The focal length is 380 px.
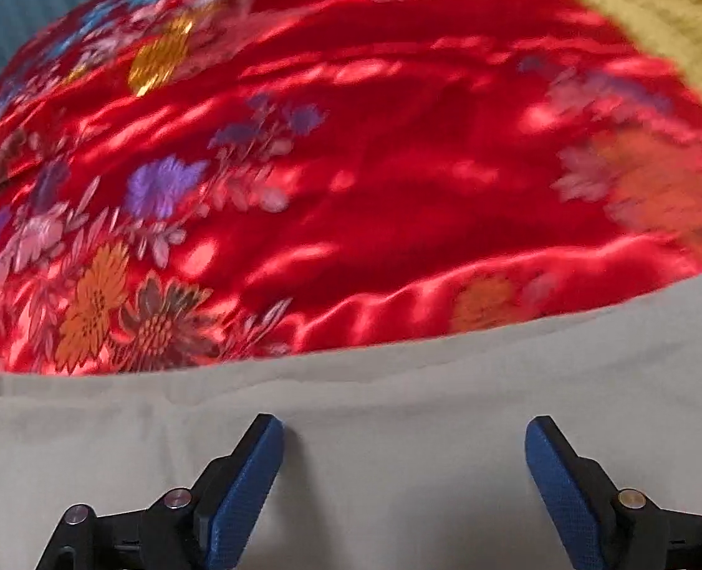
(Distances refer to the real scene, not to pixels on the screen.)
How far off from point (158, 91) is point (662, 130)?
15.56 inches

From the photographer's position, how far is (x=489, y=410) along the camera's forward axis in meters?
0.12

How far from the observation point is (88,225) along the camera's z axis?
0.651ft

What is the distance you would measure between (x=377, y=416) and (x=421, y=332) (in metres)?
0.04

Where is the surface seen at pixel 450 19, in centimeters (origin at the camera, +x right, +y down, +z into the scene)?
(7.9, -24.5, 27.7)

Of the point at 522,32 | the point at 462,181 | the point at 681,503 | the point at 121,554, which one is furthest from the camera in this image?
the point at 522,32

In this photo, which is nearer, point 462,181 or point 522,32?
point 462,181

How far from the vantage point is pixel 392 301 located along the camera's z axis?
0.15 m

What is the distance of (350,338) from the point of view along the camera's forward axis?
0.480ft

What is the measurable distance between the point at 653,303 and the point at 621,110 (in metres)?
0.17

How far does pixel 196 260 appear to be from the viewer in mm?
175

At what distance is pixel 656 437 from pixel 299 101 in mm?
265

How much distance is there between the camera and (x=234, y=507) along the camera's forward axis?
0.07 meters

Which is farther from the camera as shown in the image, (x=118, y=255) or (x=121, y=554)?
(x=118, y=255)

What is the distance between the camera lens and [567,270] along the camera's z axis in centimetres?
14.9

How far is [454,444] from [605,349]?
7.5 cm

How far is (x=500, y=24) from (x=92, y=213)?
358mm

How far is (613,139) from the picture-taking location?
0.19m

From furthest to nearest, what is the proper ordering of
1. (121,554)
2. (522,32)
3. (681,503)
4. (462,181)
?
(522,32) → (462,181) → (681,503) → (121,554)

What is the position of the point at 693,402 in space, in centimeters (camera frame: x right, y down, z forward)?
(14.7, 4.8, 10.9)

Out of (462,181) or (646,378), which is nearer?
(646,378)

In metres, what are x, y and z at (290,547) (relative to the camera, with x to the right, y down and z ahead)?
(-0.023, 0.084, 0.102)

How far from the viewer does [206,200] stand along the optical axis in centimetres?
19.2
